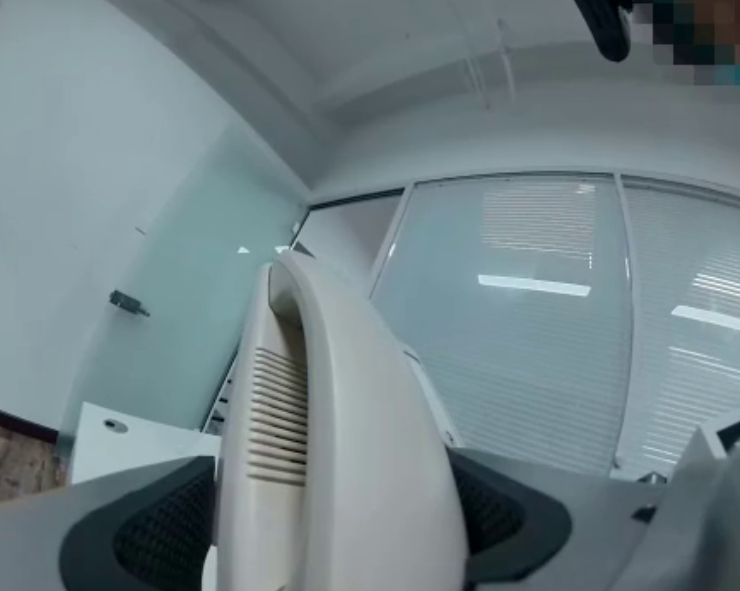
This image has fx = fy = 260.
Determine whether pixel (508, 173) is positioned farther from the camera than pixel (366, 200).
no

Determine whether pixel (419, 217) is positioned farther from the camera than pixel (520, 373).
yes

Tell me the distance between the camera and pixel (400, 224). I need it in feet.
From the lens, pixel (400, 224) is about 4.7 ft away.

Find the depth of pixel (110, 400). I need it in feet.
From the lens, pixel (110, 400) is about 3.0 ft away.

